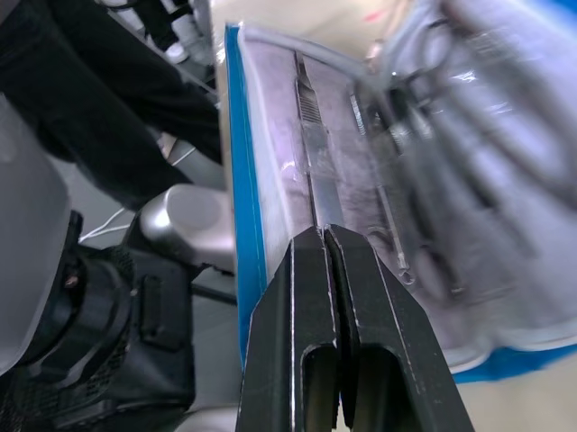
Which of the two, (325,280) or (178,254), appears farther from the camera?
(178,254)

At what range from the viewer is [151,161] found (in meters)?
0.910

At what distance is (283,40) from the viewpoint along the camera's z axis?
0.152 meters

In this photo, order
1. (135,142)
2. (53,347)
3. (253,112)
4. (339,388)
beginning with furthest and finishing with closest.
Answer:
(135,142) → (53,347) → (253,112) → (339,388)

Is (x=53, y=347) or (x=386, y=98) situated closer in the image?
(x=386, y=98)

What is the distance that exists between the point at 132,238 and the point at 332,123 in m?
0.304

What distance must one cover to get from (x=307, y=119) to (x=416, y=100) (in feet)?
0.166

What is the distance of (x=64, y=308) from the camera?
0.225 m

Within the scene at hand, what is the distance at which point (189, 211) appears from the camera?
1.252 ft

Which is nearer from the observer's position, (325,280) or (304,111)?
(325,280)

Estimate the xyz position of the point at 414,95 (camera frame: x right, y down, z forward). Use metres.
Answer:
(0.054, -0.050, 0.153)

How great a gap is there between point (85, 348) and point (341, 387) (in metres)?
0.232

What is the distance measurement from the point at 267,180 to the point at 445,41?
0.093m

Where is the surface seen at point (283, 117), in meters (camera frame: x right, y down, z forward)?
(-0.002, -0.034, 0.130)

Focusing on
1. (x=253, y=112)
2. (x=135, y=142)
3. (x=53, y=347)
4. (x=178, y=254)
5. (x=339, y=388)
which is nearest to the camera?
(x=339, y=388)

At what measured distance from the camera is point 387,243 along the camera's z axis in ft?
0.397

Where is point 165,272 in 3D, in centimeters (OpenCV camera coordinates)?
(-11.2, 5.5, 32.3)

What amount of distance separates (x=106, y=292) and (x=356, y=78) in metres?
0.219

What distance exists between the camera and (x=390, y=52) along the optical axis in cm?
16.1

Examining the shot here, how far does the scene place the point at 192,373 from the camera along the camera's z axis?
28.7cm

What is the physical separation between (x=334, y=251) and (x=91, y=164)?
923 millimetres

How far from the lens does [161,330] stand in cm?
26.6

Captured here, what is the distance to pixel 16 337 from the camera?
187 millimetres
